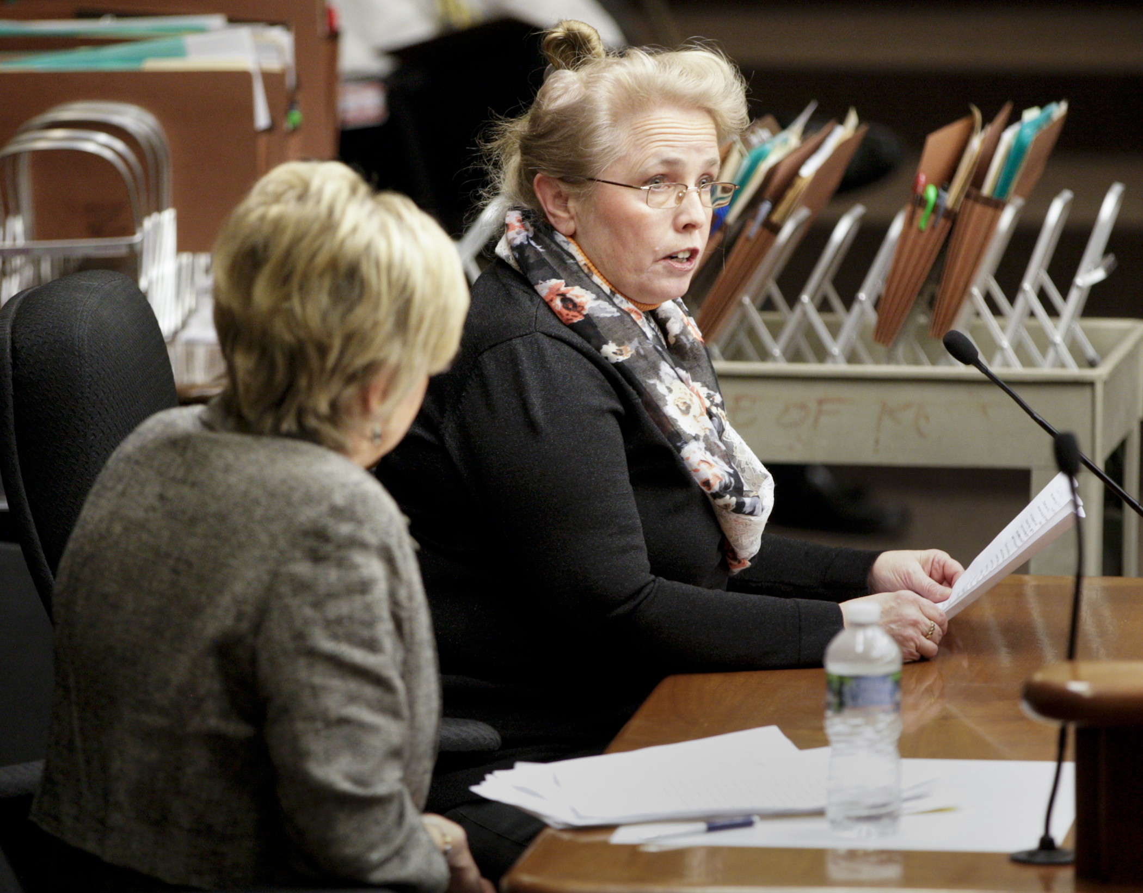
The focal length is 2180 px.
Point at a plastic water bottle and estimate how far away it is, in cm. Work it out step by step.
Position in the image: (862, 727)
Endpoints: (862, 604), (864, 837)
Size in pixels = sqrt((864 - 862)**2 + (837 - 604)**2) = 233 px
Real size ~ 18.5 cm
Depth = focal length * real size / size in pixels = 2180 * 18.5 / 233 = 173.1 cm
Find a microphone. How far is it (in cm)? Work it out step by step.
Position in the image: (1069, 469)
Endpoints: (1055, 862), (1064, 432)
Size in pixels = sqrt((1064 - 1055)**2 + (862 - 432)**2) = 430 px
Real size ~ 34.0 cm
Depth = focal length * real size / size in pixels = 2180 * 34.0 / 430 = 172.4 cm
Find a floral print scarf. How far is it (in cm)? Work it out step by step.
Position in the image: (654, 373)
Endpoints: (520, 208), (767, 517)
Size in pixels = sqrt((767 - 520)**2 + (517 - 208)**2) = 396 px
Real size ~ 40.7 cm
Depth = focal length * real size / size in pixels = 2180 * 40.7 / 396 = 224.1 cm
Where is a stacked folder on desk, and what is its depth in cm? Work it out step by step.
Position in the image: (963, 207)
Endpoints: (880, 342), (1029, 109)
Size in pixels = sqrt((1029 - 880)**2 + (342 - 109)**2) = 277 px
Real size ~ 39.6 cm
Depth = focal length * real size / size in pixels = 2180 * 39.6 / 277 = 311.7 cm
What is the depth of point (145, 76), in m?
3.060
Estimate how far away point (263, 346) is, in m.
1.682
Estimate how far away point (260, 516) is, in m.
1.644
